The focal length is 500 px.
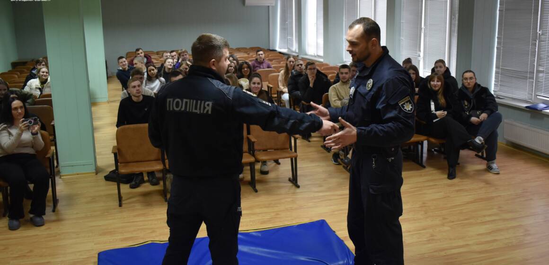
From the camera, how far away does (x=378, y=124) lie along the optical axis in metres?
2.90

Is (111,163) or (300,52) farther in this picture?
(300,52)

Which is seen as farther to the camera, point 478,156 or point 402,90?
point 478,156

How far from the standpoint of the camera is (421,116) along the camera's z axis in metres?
6.11

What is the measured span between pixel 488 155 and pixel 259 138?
272cm

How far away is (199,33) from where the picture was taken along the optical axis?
19.8m

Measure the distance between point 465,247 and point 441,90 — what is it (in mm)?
2719

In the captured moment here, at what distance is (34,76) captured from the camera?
910cm

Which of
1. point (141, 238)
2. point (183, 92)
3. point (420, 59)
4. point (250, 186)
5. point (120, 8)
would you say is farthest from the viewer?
point (120, 8)

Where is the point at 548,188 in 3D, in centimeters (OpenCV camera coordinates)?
(290, 59, 529)

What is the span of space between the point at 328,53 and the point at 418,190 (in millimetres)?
7639

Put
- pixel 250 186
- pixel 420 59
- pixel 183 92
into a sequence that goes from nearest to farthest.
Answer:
pixel 183 92 → pixel 250 186 → pixel 420 59

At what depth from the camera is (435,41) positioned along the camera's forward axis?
29.1 ft

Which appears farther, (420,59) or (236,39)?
(236,39)

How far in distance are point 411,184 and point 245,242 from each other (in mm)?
2317

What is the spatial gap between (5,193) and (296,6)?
512 inches

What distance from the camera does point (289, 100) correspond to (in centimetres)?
836

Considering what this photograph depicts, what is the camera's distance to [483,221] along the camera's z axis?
4500 mm

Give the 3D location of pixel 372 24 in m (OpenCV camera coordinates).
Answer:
(0.57, -0.62, 2.88)

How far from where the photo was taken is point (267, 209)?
4.89 metres

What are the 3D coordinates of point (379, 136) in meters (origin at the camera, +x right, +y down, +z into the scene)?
(0.57, 0.02, 2.73)

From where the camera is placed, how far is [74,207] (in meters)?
5.07

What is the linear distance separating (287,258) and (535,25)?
193 inches
